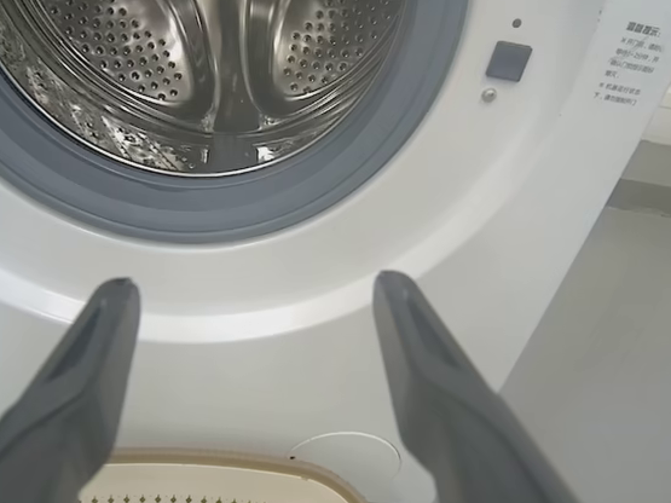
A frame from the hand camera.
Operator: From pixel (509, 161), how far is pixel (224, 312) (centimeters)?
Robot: 22.2 cm.
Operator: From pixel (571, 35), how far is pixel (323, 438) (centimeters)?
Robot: 35.9 cm.
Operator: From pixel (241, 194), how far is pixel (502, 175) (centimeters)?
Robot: 16.7 cm.
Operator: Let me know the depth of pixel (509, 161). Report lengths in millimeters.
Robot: 379 mm.
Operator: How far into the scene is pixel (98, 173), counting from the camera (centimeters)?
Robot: 38.9 cm.
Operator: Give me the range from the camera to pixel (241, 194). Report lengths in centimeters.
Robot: 39.5 cm.
